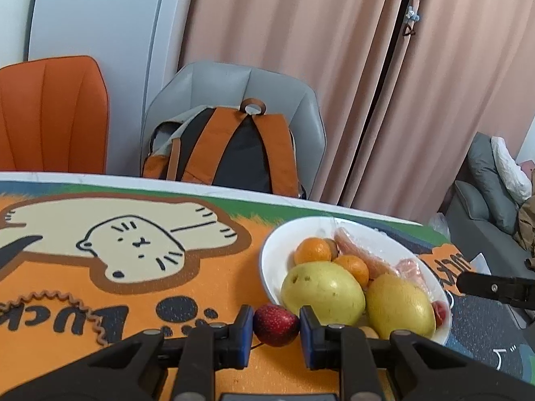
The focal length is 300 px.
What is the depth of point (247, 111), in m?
0.687
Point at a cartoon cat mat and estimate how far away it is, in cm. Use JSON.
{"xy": [79, 263], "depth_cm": 25.7}
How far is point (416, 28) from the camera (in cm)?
114.3
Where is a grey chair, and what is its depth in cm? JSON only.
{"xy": [241, 89], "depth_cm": 74.9}
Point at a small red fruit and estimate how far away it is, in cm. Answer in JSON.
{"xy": [275, 325], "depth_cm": 13.5}
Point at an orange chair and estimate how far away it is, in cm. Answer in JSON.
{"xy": [39, 113], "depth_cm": 64.6}
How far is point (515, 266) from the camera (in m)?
1.285
